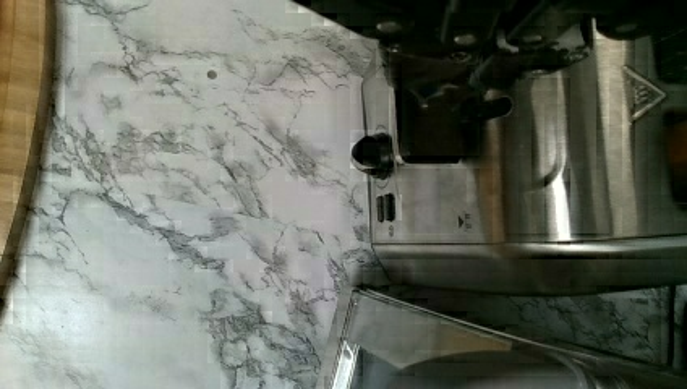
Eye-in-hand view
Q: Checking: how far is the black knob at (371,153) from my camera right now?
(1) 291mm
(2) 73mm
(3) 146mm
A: 1
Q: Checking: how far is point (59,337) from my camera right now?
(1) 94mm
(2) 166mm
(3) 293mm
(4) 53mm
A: 3
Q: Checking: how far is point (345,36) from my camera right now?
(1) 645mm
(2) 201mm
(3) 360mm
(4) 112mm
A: 3
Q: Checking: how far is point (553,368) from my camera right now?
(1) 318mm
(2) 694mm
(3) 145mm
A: 3
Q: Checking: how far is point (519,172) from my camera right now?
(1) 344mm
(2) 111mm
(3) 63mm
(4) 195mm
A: 4
